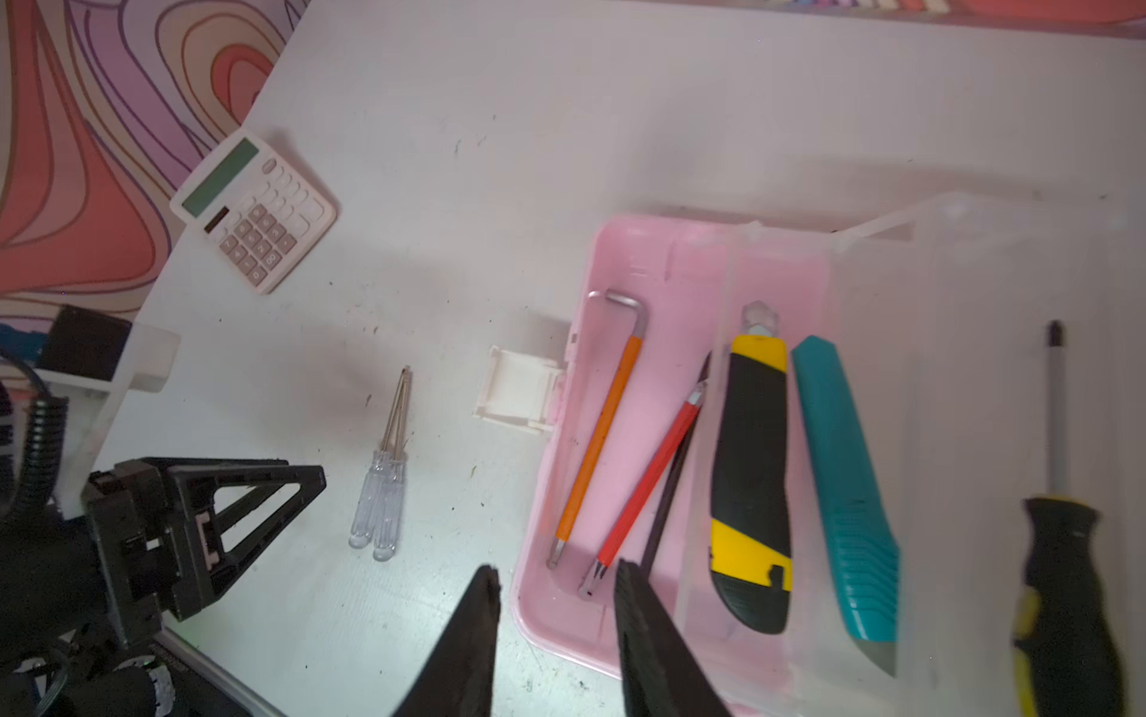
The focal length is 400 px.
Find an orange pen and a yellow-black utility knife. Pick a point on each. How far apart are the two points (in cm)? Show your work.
Orange pen: pixel (610, 294), depth ≈ 34.7 cm
Yellow-black utility knife: pixel (749, 563), depth ≈ 20.3 cm
Offset across the image ≈ 15.6 cm
Depth offset = 34.7 − 20.3 = 14.4 cm
Total distance = √(offset across the image² + depth offset²) = √(15.6² + 14.4²) = 21.2 cm
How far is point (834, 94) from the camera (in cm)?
36.4
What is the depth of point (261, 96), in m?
0.52
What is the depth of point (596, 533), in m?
0.30
